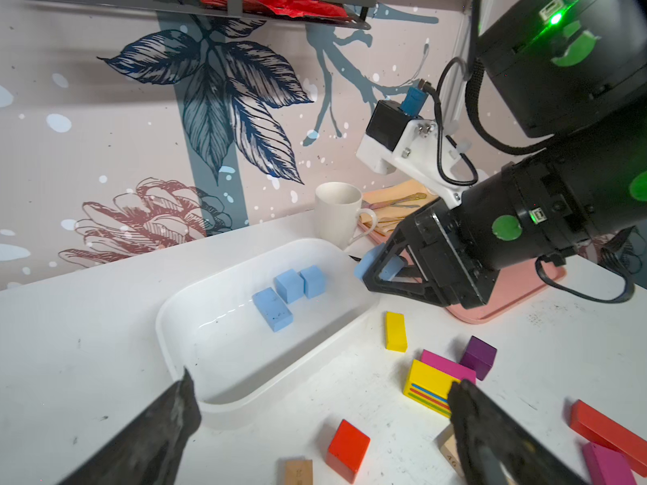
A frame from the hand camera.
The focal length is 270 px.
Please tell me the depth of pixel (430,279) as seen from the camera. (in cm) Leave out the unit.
19.5
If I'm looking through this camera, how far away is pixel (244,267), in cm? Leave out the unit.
37.2
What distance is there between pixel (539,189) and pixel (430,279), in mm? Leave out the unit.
80
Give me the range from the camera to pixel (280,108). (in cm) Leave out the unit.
52.0
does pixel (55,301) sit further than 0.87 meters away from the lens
no
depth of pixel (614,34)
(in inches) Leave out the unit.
4.3
